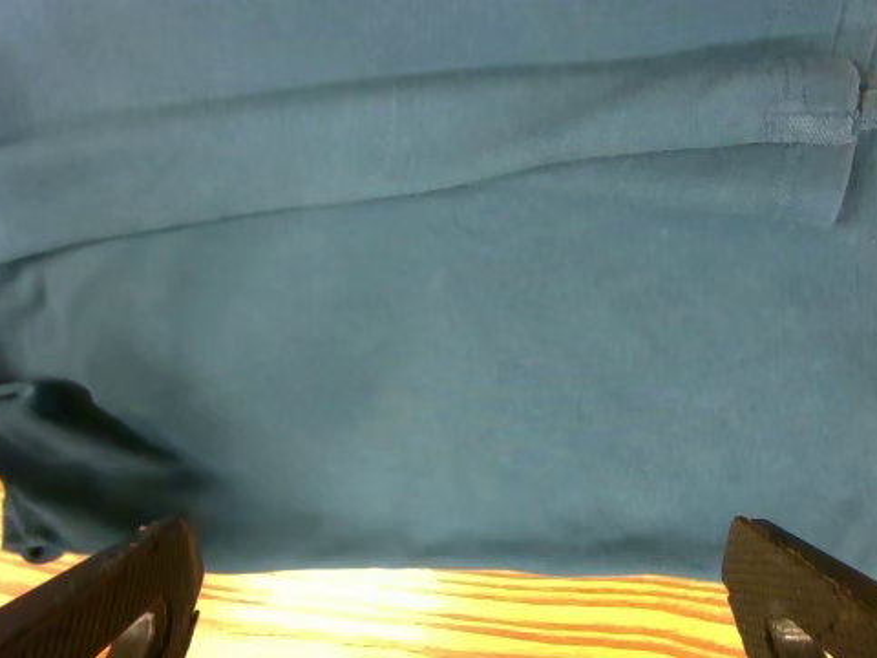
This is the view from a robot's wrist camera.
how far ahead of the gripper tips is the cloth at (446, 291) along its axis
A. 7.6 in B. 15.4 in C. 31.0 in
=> A.
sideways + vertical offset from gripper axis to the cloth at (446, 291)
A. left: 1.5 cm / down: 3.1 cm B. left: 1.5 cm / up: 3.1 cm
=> A.
